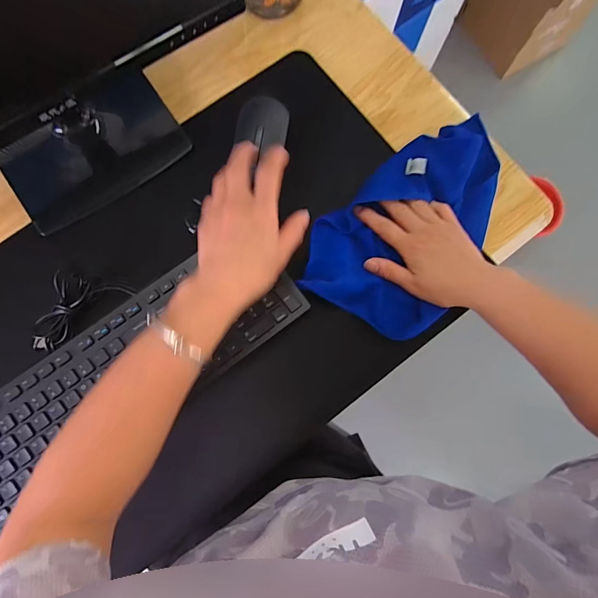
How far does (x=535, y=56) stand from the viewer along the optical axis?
138.3 cm

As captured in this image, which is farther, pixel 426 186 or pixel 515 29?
pixel 515 29

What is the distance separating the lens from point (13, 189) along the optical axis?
42.4 centimetres

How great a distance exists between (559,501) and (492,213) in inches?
12.73

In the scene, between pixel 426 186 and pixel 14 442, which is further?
pixel 426 186

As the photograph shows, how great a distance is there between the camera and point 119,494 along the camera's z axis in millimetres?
274

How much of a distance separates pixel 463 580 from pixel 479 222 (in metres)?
0.37

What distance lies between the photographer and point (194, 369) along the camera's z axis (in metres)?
0.30

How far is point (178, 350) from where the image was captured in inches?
10.85

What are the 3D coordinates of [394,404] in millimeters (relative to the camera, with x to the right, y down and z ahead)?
(245, 277, 916)

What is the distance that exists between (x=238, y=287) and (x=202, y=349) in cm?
5.9

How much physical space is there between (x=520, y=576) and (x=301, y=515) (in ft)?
0.53

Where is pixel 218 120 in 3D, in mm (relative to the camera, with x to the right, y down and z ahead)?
(-108, -233, 490)

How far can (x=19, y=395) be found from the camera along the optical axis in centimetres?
35.6

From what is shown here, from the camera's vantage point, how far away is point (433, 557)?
9.16 inches

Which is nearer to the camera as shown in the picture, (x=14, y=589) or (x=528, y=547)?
(x=14, y=589)

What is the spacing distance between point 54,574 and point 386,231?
1.364 ft

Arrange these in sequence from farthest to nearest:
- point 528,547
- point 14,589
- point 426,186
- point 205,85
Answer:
point 205,85 → point 426,186 → point 528,547 → point 14,589

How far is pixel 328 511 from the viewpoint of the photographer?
0.29 m

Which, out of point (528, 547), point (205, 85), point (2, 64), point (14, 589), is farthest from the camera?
point (2, 64)

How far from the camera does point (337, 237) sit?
422mm

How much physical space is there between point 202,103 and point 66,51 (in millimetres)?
354

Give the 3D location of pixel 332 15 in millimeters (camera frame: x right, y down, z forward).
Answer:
(43, -376, 517)
